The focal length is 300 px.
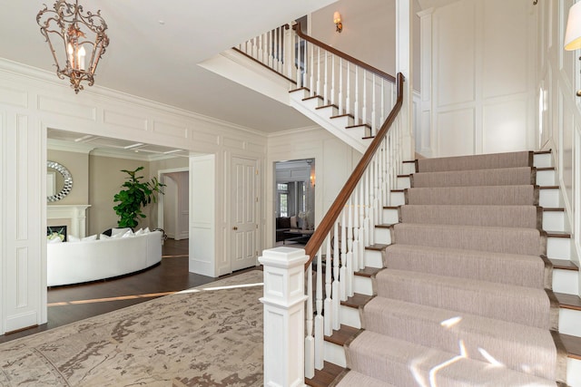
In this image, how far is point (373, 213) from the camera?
264cm

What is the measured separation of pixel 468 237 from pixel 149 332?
3069 mm

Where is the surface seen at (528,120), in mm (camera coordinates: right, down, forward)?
(3204, -989, 4066)

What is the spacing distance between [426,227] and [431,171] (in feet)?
3.53

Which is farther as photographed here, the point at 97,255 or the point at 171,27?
the point at 97,255

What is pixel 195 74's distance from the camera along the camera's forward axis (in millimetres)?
3557

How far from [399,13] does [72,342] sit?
4.90m

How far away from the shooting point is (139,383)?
2213 mm

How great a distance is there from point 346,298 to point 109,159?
835 cm

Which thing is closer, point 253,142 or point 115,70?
point 115,70

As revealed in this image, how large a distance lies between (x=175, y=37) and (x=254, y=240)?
4.28 meters

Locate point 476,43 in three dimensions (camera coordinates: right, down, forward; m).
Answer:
(2.76, -2.24, 4.50)

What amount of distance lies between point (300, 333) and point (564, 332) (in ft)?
4.60

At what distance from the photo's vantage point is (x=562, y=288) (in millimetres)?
1809

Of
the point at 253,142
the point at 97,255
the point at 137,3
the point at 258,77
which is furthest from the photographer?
the point at 253,142

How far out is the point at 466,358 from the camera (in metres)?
1.65

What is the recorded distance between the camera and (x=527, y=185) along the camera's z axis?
2.49 m

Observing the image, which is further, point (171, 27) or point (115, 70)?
point (115, 70)

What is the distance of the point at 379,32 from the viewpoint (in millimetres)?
5457

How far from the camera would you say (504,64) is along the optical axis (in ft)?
14.0

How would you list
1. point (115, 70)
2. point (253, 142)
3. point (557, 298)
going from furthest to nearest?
point (253, 142) → point (115, 70) → point (557, 298)

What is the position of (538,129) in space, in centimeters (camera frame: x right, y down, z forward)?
(293, -76, 357)

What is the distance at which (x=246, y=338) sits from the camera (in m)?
2.91
